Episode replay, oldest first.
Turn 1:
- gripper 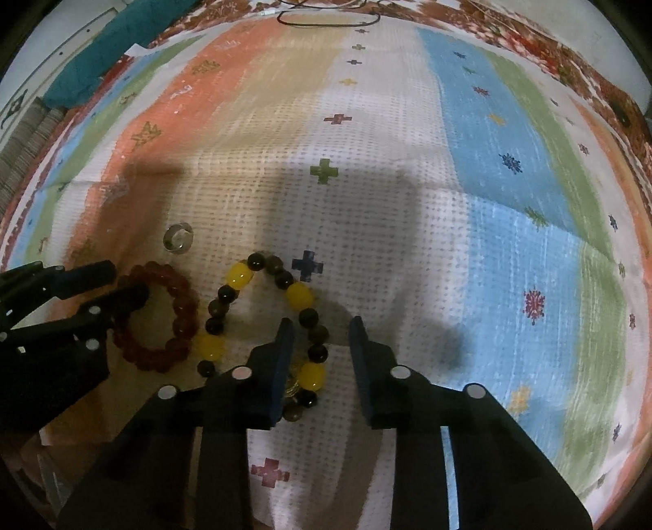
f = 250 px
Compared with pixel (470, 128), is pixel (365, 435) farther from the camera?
nope

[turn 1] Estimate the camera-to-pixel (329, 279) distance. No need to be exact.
0.13 m

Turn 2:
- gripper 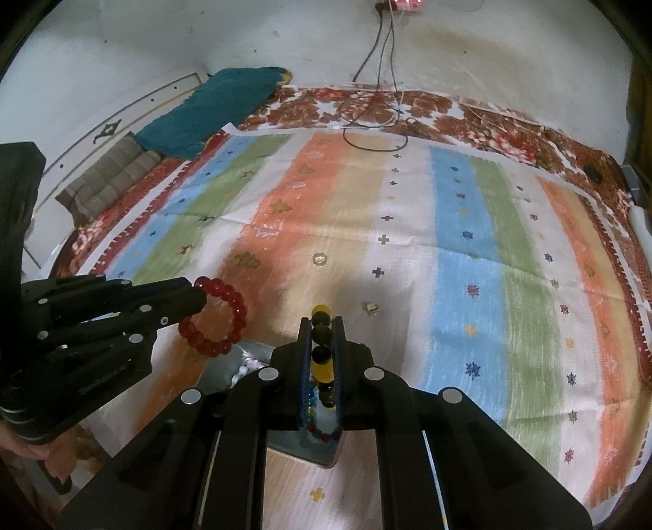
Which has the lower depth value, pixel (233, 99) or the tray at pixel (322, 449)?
the tray at pixel (322, 449)

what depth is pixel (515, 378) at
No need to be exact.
0.22 m

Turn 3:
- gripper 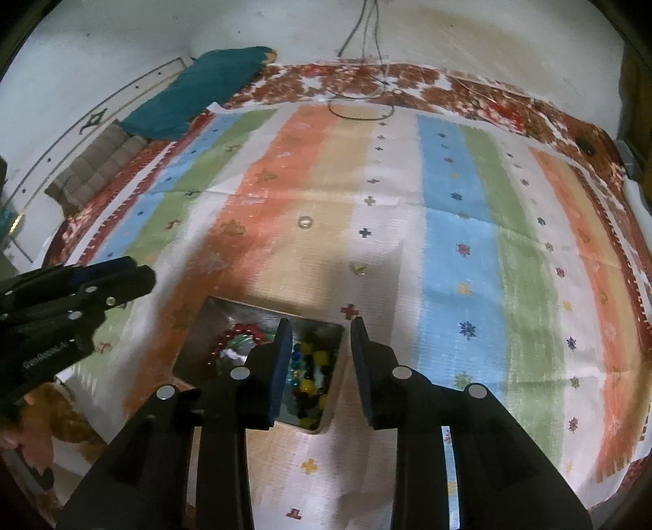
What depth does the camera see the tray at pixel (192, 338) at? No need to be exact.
0.21 m

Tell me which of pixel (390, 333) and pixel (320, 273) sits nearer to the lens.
pixel (390, 333)

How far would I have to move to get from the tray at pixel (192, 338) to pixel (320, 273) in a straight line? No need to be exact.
0.17 m

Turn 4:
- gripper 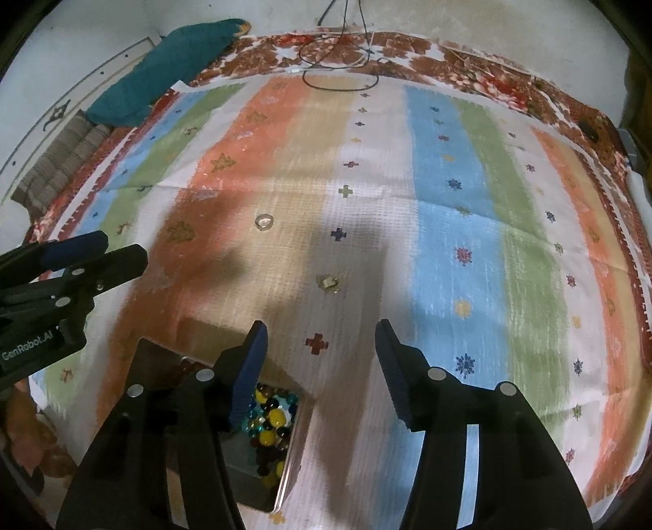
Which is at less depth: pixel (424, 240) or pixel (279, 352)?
pixel (279, 352)

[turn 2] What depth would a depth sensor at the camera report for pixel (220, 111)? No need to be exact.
0.72 m

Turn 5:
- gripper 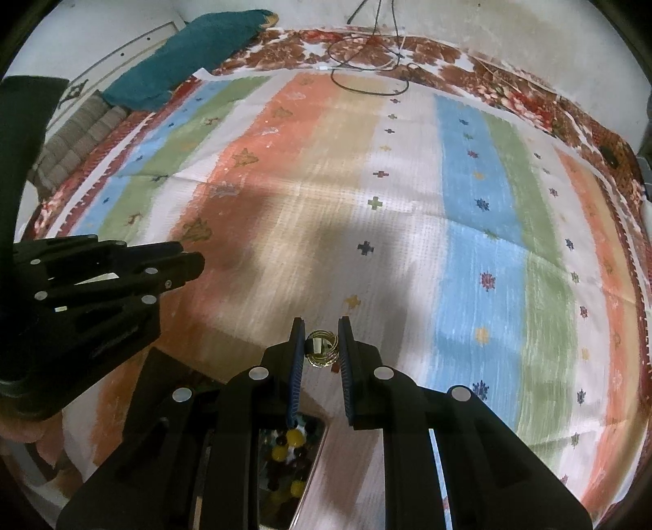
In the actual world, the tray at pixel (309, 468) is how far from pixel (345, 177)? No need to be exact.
0.32 m

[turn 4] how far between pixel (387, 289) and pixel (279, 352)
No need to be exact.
0.12 m

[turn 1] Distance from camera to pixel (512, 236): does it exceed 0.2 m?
nope

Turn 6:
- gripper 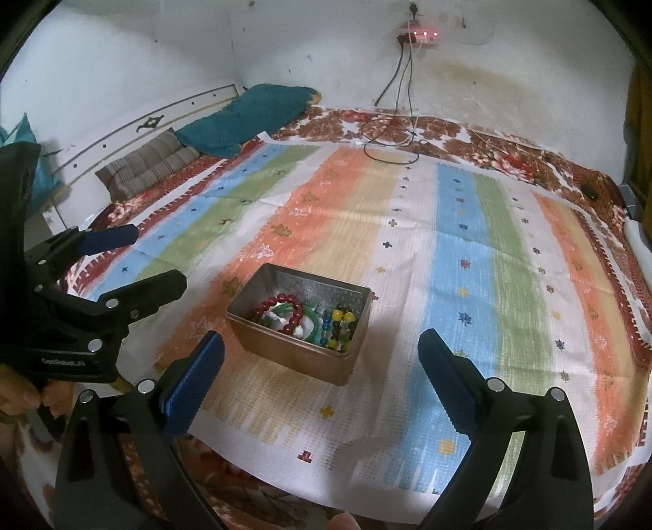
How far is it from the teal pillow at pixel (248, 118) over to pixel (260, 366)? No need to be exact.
0.95 m

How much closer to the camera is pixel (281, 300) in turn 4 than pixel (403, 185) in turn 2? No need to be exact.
0.23 m

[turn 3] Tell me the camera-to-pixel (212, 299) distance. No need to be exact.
0.23 m

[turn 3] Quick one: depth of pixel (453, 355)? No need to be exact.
0.23 m

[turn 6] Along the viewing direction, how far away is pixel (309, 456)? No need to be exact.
0.19 m

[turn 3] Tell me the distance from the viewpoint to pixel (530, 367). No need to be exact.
0.21 m

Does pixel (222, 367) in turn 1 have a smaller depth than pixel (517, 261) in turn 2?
yep

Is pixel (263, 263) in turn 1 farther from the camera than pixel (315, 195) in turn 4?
nope

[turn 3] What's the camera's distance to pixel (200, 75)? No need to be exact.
0.65 m

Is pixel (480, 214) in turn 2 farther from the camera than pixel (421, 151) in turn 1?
yep

